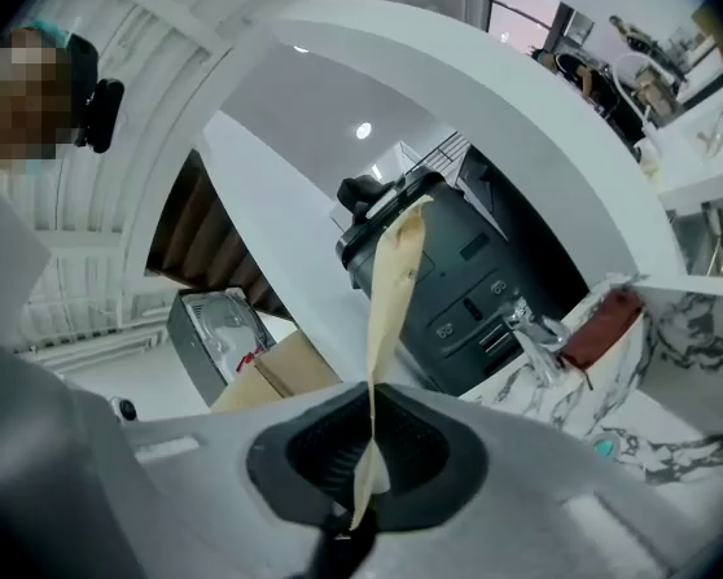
Q1. From the camera, how far is the bag at <390, 310>?
A1. 9.7 cm

Q2. Let me know the depth of the point at <508, 170>.
A2. 42.3 cm

Q3. How much distance separates the camera from the point at <321, 228>?
A3. 154.3 cm

